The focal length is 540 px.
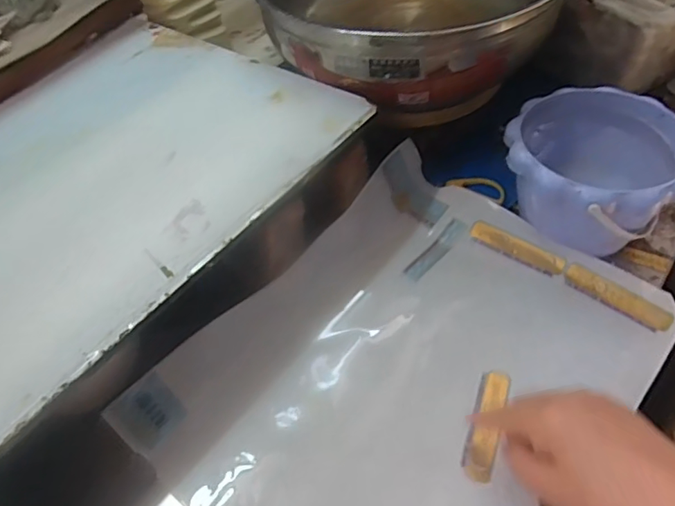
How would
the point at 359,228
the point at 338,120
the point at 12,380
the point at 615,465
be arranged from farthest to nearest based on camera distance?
the point at 359,228
the point at 338,120
the point at 12,380
the point at 615,465

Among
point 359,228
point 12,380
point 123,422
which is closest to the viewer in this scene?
point 12,380

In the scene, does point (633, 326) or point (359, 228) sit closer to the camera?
point (633, 326)

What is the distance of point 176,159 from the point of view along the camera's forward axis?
490 millimetres

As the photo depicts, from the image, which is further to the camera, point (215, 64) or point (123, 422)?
point (215, 64)

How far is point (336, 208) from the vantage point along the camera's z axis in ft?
1.667

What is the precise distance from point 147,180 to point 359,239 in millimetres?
211

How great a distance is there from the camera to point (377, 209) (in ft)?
1.837

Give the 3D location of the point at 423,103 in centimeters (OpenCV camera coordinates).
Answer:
(8.2, -14.4, 51.9)

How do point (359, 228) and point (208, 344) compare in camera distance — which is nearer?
point (208, 344)

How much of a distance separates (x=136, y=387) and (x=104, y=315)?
0.316 ft

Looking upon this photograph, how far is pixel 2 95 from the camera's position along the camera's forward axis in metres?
0.600

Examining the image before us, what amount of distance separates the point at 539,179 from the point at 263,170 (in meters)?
0.235

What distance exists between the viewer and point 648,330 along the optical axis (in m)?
0.472

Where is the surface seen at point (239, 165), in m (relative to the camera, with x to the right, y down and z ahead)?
(-0.086, -0.077, 0.472)

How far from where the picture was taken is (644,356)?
0.456 meters

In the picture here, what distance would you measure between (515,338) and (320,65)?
0.308 meters

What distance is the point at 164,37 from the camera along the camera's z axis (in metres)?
0.640

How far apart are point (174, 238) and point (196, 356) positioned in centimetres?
11.6

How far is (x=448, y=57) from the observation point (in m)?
0.478

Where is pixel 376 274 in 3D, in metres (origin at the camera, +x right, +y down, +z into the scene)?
(0.039, 0.021, 0.545)

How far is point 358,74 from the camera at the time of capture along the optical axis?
49.8cm

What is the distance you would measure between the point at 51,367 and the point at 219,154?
22.4 cm
